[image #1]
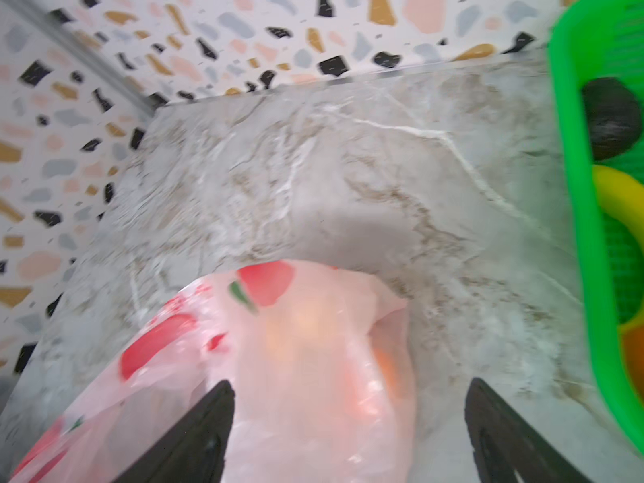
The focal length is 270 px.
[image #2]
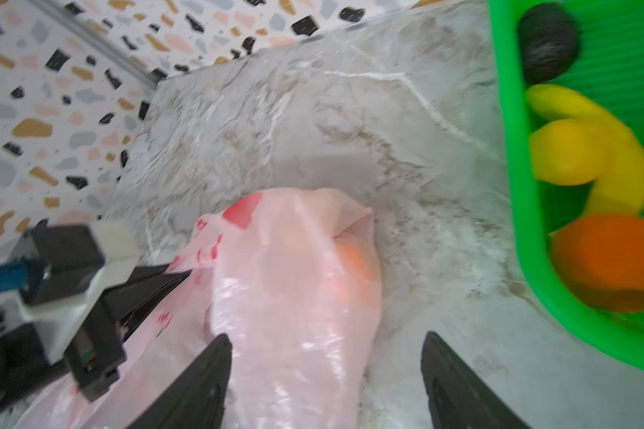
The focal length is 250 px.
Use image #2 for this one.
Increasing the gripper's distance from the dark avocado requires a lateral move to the left.
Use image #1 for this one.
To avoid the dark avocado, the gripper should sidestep left.
